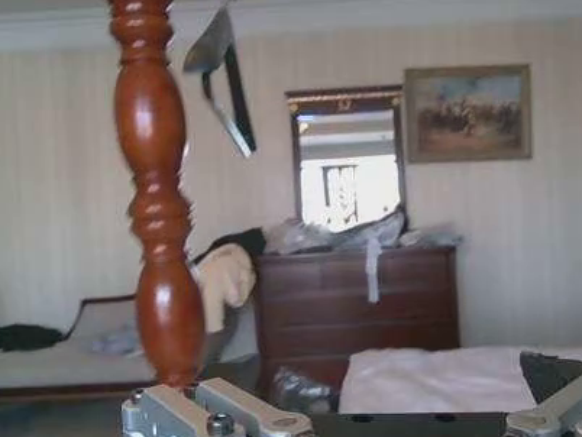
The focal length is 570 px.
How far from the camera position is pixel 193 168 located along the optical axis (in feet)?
12.670

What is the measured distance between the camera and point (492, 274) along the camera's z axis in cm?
361.8

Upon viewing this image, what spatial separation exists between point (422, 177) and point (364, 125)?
1.667ft

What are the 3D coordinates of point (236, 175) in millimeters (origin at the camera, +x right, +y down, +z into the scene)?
(-344, -279, 3834)

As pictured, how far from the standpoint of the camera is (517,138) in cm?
359.0

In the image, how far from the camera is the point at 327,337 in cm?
325.8

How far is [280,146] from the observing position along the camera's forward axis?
149.56 inches

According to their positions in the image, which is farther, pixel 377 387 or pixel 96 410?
pixel 96 410

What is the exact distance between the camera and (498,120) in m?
3.603

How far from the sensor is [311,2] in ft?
12.369

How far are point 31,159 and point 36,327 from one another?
1111 millimetres

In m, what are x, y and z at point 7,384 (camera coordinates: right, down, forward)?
(-1.491, 0.884, 3.195)

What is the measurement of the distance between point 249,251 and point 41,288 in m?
1.601

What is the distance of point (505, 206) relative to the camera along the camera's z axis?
3609 mm

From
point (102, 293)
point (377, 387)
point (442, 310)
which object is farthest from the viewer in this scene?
point (102, 293)

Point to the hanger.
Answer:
(226, 74)

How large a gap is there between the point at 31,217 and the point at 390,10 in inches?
107.99

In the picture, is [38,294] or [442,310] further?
[38,294]
